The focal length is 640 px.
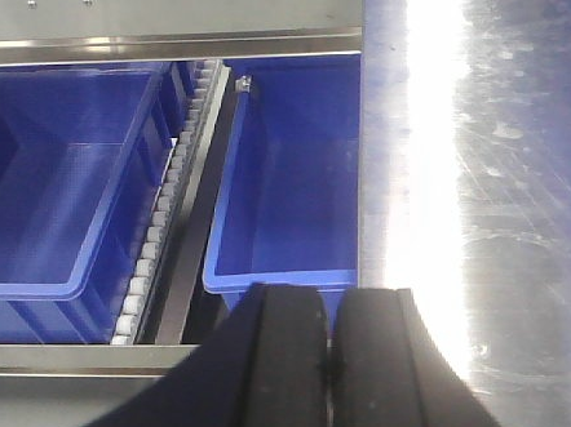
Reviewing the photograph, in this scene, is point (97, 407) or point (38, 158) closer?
point (97, 407)

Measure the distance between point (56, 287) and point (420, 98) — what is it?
23.55 inches

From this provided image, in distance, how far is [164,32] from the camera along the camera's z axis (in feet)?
2.039

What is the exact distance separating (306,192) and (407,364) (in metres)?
0.943

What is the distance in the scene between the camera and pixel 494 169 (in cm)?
29.7

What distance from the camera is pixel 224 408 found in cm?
8.2

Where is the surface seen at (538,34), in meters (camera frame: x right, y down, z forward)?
(0.160, -0.114, 0.396)

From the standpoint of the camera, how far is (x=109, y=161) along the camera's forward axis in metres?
1.136

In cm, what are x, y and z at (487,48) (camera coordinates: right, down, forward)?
(12.5, -10.3, 38.8)

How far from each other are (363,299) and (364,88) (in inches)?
10.53

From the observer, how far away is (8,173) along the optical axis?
3.748 feet

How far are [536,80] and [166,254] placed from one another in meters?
0.772

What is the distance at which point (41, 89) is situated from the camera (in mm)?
1104

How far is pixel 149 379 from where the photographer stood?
3.441ft

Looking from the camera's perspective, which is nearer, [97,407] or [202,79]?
[97,407]

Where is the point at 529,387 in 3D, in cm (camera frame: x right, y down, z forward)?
(8.0, 5.7, 21.1)

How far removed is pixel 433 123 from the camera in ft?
1.087

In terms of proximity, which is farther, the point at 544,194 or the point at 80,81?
the point at 80,81

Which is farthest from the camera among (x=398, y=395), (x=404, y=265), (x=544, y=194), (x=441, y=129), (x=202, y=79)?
(x=202, y=79)

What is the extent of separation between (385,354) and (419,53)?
12.72 inches

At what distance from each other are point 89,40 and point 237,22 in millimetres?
151

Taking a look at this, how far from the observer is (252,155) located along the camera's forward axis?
101.2 centimetres

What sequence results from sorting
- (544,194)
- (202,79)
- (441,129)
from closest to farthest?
(544,194) → (441,129) → (202,79)
